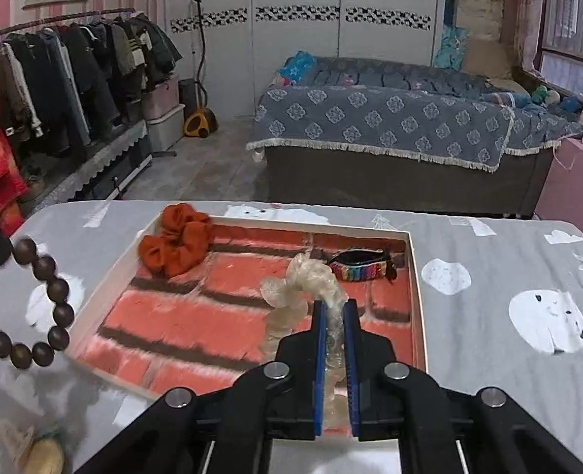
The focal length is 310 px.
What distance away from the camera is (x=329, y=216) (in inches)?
17.37

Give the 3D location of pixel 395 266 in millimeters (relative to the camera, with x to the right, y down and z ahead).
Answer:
(121, 35, 349)

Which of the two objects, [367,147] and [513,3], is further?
[513,3]

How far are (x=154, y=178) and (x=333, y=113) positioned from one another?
161.8 centimetres

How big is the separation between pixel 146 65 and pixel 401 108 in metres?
1.851

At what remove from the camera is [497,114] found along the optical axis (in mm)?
1237

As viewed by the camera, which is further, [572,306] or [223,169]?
[223,169]

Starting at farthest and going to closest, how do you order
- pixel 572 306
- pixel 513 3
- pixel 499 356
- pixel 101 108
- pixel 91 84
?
pixel 513 3, pixel 101 108, pixel 91 84, pixel 572 306, pixel 499 356

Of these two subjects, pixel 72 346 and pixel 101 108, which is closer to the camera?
pixel 72 346

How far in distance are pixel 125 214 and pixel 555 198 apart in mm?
1974

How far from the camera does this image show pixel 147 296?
0.332 meters

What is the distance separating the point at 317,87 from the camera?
134.4cm

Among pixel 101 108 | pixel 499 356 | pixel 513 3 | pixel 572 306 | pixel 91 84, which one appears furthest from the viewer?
pixel 513 3

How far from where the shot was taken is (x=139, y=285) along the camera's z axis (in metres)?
0.346

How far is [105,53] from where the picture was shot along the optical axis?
1428mm

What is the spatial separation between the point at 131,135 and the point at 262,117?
1.390 meters

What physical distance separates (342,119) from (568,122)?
136.3cm

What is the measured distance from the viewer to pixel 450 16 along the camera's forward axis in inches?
96.57

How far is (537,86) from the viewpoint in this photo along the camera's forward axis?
2.055 meters

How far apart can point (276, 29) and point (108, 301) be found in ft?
10.974

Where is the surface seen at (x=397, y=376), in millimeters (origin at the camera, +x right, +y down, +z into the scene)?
(25, 34, 67)

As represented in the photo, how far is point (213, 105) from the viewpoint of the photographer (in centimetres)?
333.2

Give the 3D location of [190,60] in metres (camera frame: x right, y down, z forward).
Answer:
(-1.197, -1.964, 3.022)
